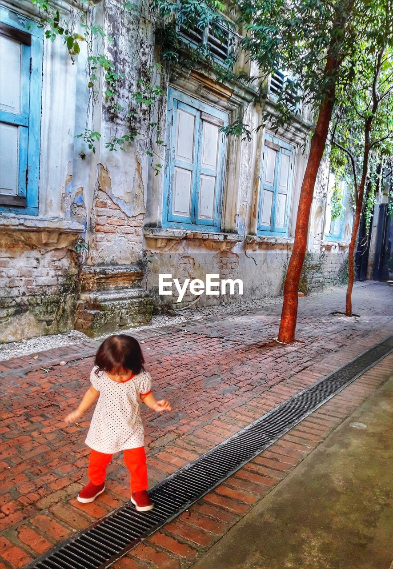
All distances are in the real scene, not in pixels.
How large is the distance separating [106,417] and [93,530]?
0.57 meters

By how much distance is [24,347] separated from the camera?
5.11 m

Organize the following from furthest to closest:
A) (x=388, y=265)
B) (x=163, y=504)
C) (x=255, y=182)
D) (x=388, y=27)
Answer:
(x=388, y=265) → (x=255, y=182) → (x=388, y=27) → (x=163, y=504)

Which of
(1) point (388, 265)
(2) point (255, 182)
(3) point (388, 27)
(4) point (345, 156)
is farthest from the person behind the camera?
(1) point (388, 265)

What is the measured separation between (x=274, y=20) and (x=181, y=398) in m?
5.53

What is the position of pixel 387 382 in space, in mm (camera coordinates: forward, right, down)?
(4852, 2084, 1070)

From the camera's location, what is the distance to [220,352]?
5.70 m

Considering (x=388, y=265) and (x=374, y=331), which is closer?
(x=374, y=331)

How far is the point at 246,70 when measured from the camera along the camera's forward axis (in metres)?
8.87

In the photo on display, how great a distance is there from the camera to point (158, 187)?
703 cm

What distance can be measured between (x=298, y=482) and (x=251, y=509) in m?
0.44

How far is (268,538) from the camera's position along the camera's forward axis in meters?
2.25

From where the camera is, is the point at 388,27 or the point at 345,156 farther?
the point at 345,156

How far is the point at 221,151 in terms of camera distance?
8727 mm

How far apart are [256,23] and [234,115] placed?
6.93ft

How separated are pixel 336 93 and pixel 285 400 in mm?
5883

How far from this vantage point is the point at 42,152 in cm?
530

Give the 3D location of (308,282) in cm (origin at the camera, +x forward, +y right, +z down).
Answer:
(1212, 305, -5)

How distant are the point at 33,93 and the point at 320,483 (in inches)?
195

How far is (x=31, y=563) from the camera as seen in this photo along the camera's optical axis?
2.04 meters

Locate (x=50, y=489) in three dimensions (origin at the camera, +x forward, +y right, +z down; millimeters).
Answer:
(2623, -862, 1208)

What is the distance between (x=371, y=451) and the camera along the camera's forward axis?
3.24 meters
